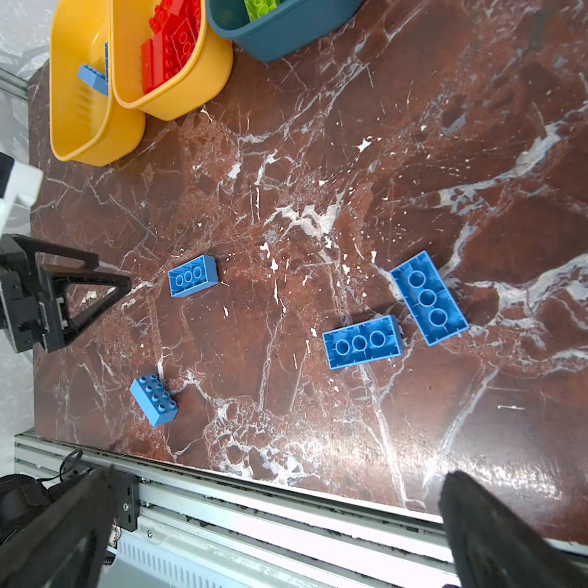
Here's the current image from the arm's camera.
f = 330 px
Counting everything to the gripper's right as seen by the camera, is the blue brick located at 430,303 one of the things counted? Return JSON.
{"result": "yes"}
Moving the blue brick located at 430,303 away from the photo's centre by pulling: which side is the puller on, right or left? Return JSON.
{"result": "right"}
